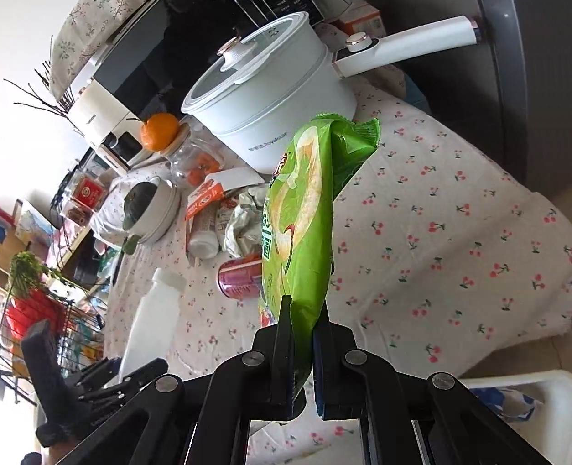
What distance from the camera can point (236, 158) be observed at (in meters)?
0.564

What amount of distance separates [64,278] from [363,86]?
1459mm

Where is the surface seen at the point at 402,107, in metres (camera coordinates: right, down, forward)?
(0.167, -0.183, 0.354)

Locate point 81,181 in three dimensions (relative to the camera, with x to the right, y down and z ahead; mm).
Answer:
(-675, -163, 734)

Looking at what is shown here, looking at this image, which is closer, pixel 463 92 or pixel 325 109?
pixel 325 109

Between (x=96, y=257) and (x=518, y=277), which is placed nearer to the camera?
(x=518, y=277)

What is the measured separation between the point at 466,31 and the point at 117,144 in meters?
0.810

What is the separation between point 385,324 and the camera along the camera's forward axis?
9.14 inches

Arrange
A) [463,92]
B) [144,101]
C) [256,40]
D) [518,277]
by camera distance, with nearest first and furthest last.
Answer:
1. [518,277]
2. [256,40]
3. [463,92]
4. [144,101]

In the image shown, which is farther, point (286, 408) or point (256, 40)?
point (256, 40)

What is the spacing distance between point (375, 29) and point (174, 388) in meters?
0.689

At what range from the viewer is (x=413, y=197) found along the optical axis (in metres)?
0.279

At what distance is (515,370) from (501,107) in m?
0.383

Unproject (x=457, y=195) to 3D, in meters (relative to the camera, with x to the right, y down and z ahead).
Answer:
(0.173, -0.037, 0.246)

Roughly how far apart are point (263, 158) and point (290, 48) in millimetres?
164

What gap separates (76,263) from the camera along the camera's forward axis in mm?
1030

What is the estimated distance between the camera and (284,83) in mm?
304

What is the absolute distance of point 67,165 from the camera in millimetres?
933

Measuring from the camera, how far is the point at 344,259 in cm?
29.7

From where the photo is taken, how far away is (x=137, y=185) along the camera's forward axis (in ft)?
1.893

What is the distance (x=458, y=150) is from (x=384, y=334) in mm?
217

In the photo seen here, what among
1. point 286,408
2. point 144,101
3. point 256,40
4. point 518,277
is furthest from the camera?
point 144,101

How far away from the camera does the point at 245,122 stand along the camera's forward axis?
1.109ft
